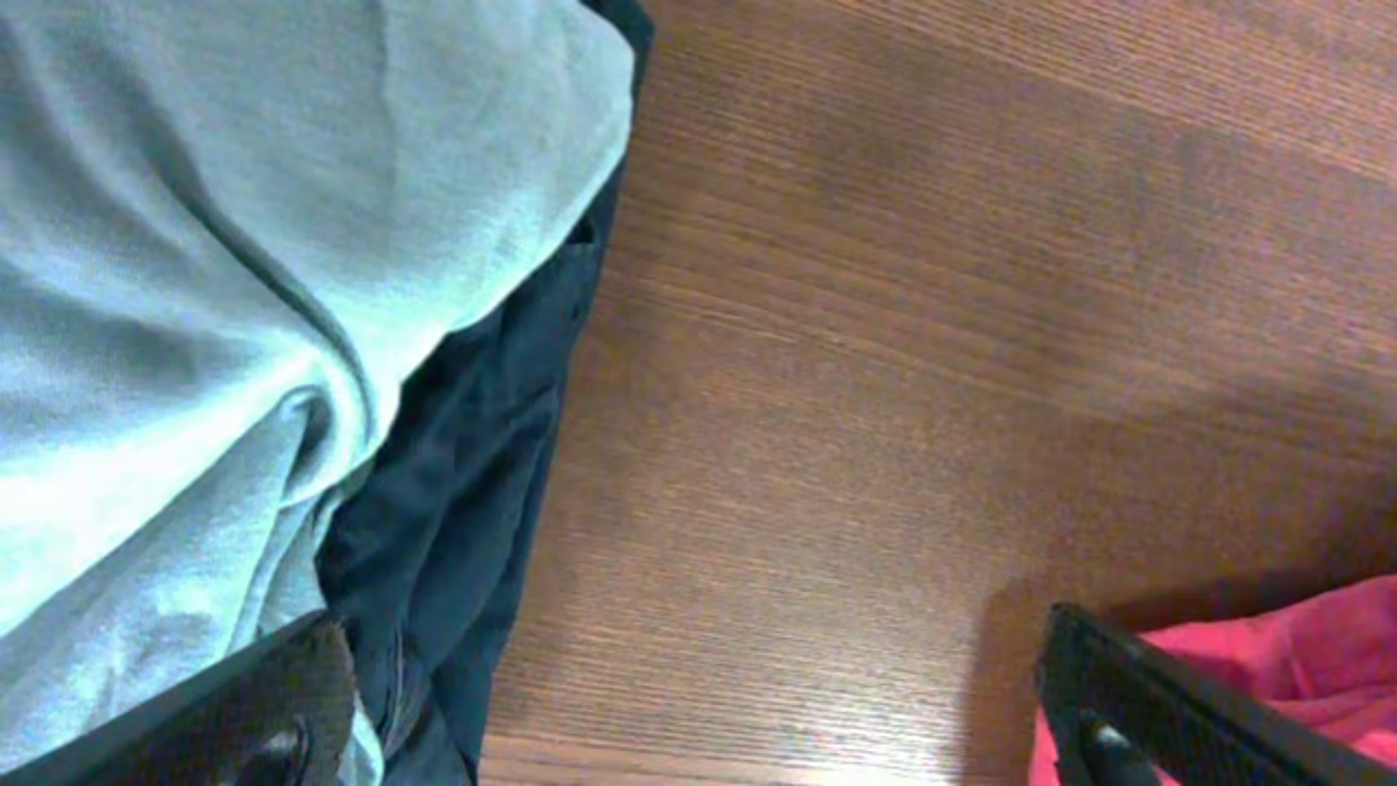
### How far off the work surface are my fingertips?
About 13.1 centimeters

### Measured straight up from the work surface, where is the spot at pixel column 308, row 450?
About 7.5 centimeters

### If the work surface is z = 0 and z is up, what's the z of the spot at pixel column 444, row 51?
About 8.5 centimeters

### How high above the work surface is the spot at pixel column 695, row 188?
About 0.0 centimeters

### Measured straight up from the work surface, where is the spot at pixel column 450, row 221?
About 8.2 centimeters

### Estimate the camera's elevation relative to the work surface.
About 22.2 centimeters

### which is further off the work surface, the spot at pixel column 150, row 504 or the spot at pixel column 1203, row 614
The spot at pixel column 150, row 504

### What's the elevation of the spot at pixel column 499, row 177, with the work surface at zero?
About 7.9 centimeters

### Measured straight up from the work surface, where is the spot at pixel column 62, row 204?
About 9.5 centimeters

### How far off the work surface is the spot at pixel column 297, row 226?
About 9.0 centimeters

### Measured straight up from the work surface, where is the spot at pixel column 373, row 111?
About 8.9 centimeters

